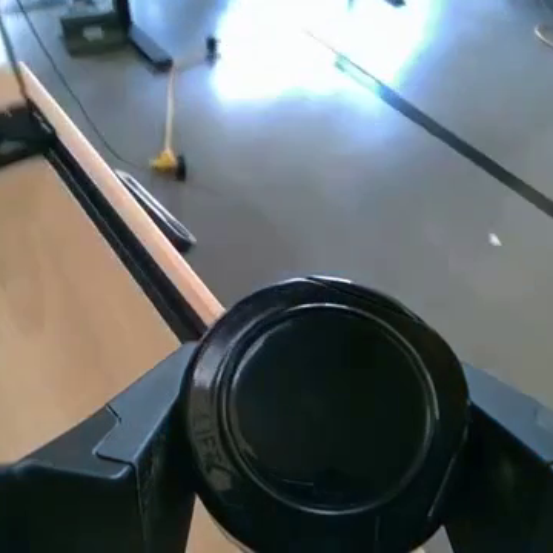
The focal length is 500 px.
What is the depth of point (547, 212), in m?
1.633
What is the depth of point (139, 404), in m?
0.074
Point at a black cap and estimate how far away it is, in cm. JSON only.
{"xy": [324, 394], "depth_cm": 7.6}
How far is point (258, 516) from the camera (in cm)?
7.2
